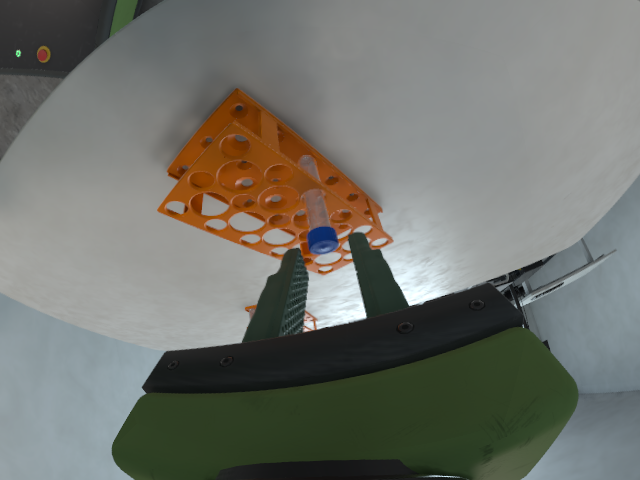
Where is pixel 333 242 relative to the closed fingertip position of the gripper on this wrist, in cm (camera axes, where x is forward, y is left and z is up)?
(-1.3, -0.3, 1.0)

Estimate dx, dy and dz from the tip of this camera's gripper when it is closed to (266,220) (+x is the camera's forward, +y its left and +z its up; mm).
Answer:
(26, 47, 27)

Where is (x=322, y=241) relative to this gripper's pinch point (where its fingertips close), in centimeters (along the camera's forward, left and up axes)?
(-1.6, 0.4, 1.0)

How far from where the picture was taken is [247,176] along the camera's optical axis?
8.73 inches

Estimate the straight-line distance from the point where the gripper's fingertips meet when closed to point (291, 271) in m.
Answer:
0.044

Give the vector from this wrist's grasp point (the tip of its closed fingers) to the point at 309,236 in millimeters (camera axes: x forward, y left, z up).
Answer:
(-11, 12, 14)

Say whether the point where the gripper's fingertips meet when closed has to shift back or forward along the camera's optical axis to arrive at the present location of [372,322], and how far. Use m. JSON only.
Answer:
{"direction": "back", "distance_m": 0.114}

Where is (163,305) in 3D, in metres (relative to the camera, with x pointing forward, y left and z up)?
(0.453, 0.302, -0.126)

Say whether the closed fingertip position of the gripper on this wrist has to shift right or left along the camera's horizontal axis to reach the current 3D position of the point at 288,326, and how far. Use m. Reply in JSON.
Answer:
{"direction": "left", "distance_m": 0.019}

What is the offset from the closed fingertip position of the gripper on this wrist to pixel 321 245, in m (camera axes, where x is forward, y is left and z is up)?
(-0.012, 0.004, 0.008)

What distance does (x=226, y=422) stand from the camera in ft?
0.156

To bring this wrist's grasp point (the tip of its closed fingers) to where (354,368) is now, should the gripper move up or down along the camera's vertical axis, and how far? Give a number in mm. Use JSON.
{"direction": "down", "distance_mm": 18}

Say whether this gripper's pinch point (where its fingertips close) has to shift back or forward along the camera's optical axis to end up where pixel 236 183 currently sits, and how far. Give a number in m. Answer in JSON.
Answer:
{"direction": "forward", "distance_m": 0.042}

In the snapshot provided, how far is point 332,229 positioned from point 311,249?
19 millimetres

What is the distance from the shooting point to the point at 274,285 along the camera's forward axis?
0.135 m

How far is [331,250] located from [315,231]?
0.018 meters

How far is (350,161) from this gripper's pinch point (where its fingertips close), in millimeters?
97

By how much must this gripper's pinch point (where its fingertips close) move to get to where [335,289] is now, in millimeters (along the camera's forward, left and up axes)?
(323, -24, -83)

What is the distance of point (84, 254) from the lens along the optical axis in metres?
0.269

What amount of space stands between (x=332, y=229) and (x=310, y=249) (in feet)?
0.063
